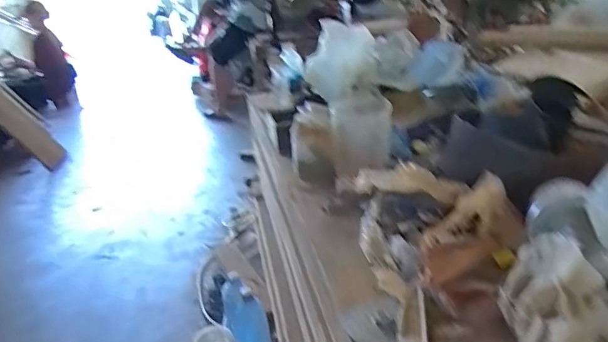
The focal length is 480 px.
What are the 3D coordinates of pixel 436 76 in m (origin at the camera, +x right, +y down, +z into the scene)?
(0.370, -0.265, 1.338)

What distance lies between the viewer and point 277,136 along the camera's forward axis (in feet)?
4.231

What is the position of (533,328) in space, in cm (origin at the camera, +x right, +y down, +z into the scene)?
(23.2, 16.0, 48.5)

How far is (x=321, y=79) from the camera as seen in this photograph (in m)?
1.334

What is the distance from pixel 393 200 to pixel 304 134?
0.286 meters

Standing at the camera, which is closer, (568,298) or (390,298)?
(568,298)

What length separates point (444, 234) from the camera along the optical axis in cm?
72.1

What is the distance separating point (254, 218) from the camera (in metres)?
2.027

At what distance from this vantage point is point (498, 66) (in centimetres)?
167.4

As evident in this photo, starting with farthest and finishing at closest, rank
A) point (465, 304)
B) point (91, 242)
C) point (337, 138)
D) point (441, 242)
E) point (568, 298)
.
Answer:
point (91, 242) → point (337, 138) → point (441, 242) → point (465, 304) → point (568, 298)

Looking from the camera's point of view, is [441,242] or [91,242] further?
[91,242]

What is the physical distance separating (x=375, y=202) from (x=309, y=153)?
0.941 feet

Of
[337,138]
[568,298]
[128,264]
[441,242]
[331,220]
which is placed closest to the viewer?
[568,298]

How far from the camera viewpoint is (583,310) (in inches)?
18.33

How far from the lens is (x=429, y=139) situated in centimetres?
107.2

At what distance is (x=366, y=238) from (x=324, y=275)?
9.1 cm

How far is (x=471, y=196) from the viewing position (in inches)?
28.34

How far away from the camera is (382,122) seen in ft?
3.166

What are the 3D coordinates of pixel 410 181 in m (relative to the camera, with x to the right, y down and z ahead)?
(0.178, 0.017, 0.797)

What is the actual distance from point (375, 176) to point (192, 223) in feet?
5.235

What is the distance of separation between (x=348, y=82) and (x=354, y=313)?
0.820 metres

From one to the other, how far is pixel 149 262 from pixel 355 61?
4.083ft
